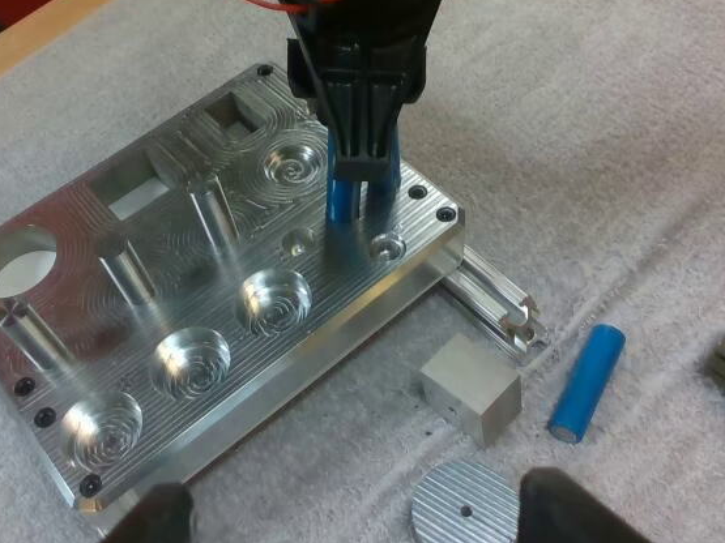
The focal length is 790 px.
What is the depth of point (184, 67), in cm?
60.3
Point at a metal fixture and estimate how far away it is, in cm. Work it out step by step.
Pixel: (204, 302)
Opposite edges: (13, 408), (432, 184)
Span in pixels = sqrt((432 - 13)^2 + (408 - 184)^2) = 475 px
Actual span: about 24.6 cm
Depth = focal length * actual span / span in pixels = 790 * 24.6 / 475 = 40.9 cm
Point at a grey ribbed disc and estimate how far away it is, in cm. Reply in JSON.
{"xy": [464, 522], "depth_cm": 36.3}
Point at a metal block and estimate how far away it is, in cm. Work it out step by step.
Pixel: (473, 388)
Opposite edges: (436, 354), (513, 421)
Span in pixels = sqrt((513 - 436)^2 + (421 - 354)^2) = 102 px
Actual span: about 5.3 cm
Depth = focal length * actual span / span in pixels = 790 * 5.3 / 102 = 41.0 cm
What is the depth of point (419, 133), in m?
0.534
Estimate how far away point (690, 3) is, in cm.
56.8
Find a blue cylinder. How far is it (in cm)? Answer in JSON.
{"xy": [342, 202], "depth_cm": 41.6}
